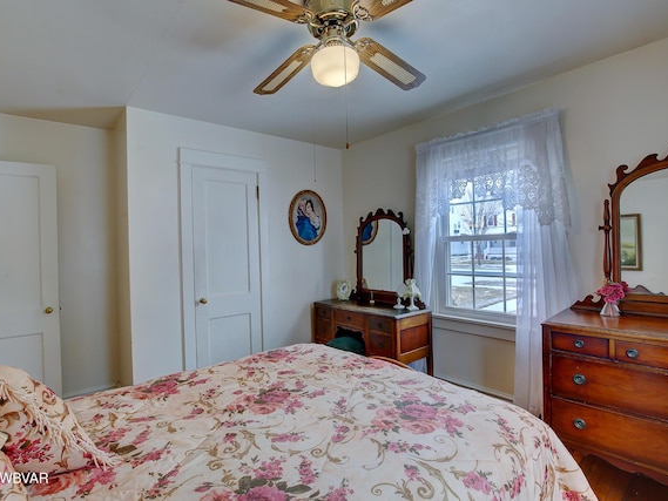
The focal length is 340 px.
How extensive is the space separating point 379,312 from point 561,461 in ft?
5.97

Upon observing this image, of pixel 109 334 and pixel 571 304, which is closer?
pixel 571 304

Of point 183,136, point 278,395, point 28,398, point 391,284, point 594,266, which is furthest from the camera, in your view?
point 391,284

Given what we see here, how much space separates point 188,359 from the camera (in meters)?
2.85

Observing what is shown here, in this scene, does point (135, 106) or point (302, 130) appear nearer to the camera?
point (135, 106)

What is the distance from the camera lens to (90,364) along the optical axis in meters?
2.88

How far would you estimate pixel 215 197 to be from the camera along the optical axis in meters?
3.05

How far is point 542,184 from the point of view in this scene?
7.73 ft

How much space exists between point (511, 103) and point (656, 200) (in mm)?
1127

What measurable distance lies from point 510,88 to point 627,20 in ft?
2.50

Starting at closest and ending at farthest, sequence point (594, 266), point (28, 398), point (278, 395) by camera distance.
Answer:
point (28, 398) → point (278, 395) → point (594, 266)

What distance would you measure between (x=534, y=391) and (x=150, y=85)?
3.35m

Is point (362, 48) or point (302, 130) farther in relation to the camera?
point (302, 130)

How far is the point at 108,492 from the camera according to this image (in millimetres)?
809

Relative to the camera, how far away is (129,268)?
8.49 ft

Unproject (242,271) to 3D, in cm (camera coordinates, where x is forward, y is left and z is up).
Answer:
(321, 87, -20)

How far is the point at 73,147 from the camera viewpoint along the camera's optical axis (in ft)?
9.35

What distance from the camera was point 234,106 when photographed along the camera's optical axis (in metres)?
2.67

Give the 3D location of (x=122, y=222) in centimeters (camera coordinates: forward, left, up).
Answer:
(278, 175, 23)

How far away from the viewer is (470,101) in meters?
2.73

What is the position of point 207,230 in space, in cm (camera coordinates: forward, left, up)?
(300, 113, 18)

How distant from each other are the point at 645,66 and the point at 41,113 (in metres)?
4.14

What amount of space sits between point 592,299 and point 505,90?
1.58 meters
